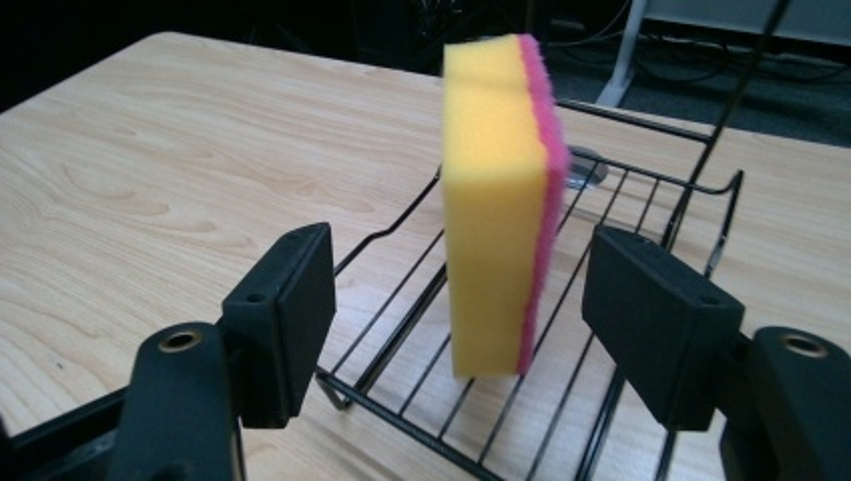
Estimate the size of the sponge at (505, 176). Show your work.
Real size ≈ 12.0 cm
Opposite edges: (505, 37), (505, 373)
Size in pixels = 373 - 37 = 336 px
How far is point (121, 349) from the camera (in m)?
0.25
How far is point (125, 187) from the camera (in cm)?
34.7
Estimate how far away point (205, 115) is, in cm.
41.1
